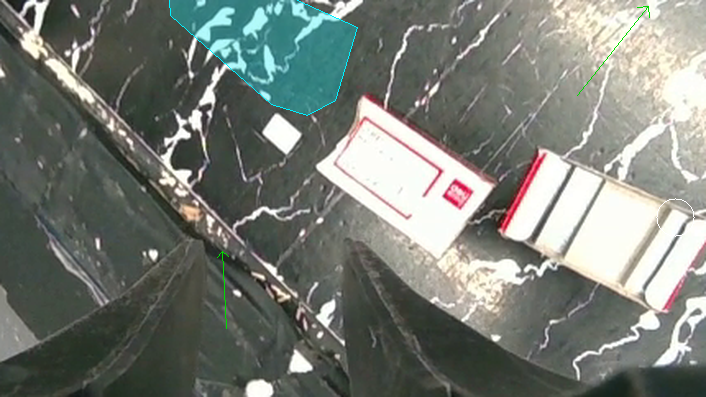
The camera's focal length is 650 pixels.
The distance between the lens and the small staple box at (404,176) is 27.7 centimetres.
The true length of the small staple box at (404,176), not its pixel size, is 6.3 centimetres.
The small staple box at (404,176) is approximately 4.0 centimetres in width.
